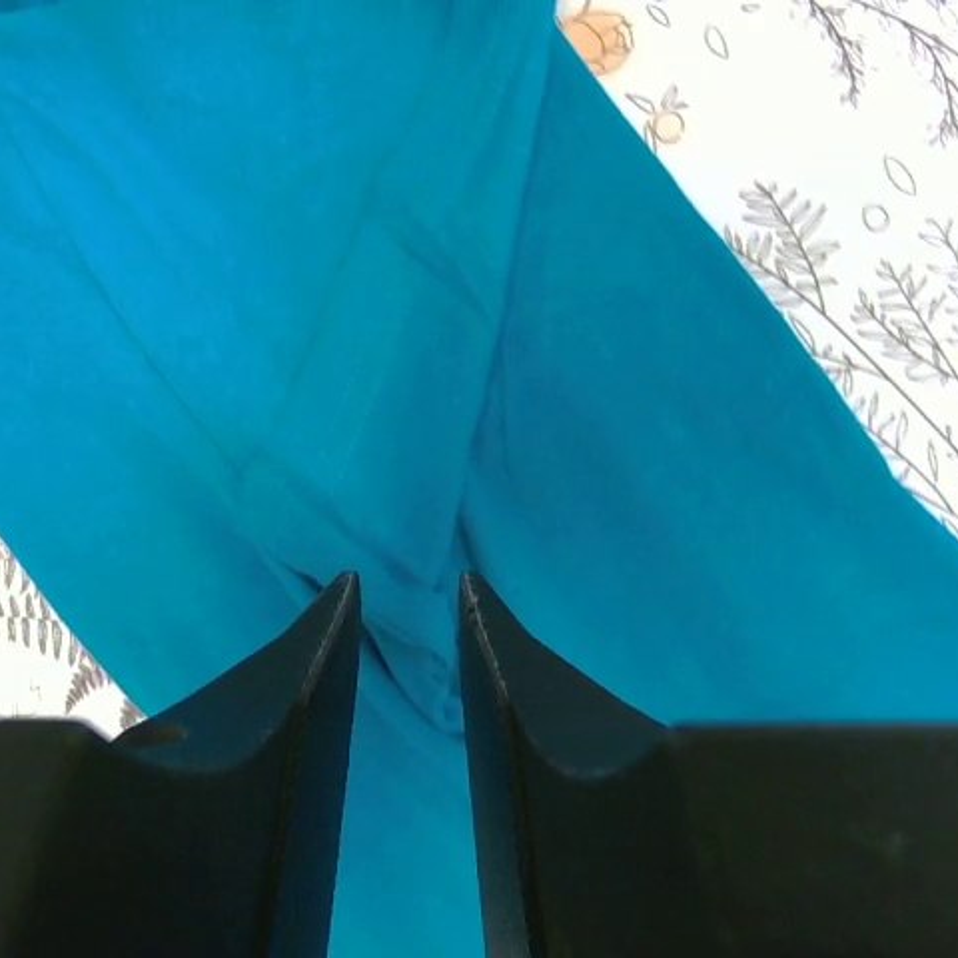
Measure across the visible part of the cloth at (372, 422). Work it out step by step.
Actual span ~ 19.8 cm
Edges: (85, 645), (676, 189)
Span in the image = sqrt((676 - 85)**2 + (645 - 189)**2) = 746 px
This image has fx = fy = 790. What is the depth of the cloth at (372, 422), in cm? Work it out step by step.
Depth = focal length * actual span / span in the image = 790 * 19.8 / 746 = 21.0 cm
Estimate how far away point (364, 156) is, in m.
0.20
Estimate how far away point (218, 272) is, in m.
0.21
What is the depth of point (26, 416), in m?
0.22
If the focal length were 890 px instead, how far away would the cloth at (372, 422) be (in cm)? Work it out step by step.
Depth = focal length * actual span / span in the image = 890 * 19.8 / 746 = 23.6 cm
